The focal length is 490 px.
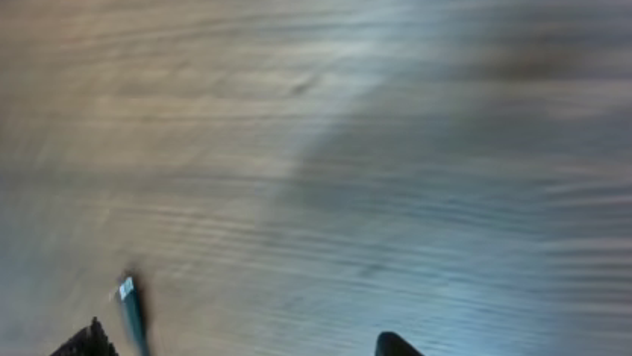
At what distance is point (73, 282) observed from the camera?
22.0 cm

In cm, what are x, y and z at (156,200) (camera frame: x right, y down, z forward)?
(-6.4, 0.9, 19.0)

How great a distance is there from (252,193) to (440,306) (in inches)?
2.93

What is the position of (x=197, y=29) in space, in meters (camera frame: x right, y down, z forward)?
(-0.040, -0.050, 0.163)

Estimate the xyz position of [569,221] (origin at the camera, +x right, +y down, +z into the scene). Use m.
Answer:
(0.072, 0.013, 0.151)

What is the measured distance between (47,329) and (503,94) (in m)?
0.234

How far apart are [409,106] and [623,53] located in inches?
2.10

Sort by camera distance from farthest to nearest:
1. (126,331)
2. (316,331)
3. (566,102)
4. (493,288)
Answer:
1. (126,331)
2. (316,331)
3. (493,288)
4. (566,102)

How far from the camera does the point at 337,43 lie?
0.498ft

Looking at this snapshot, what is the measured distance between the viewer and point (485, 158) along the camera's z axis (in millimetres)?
151

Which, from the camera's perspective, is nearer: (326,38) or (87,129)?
(326,38)

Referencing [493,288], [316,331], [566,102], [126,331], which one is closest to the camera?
[566,102]

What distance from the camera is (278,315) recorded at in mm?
192

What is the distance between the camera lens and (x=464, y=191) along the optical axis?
15.6 cm

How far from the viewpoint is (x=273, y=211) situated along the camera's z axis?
6.96 inches

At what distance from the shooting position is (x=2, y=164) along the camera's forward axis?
0.209 meters

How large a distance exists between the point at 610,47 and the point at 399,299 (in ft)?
0.316

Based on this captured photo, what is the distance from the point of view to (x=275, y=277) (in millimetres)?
186

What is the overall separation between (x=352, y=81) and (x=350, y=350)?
0.327 ft

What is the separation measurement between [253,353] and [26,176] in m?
0.128

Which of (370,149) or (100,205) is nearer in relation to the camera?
(370,149)

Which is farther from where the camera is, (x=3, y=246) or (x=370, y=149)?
(x=3, y=246)

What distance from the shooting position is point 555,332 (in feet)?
0.534
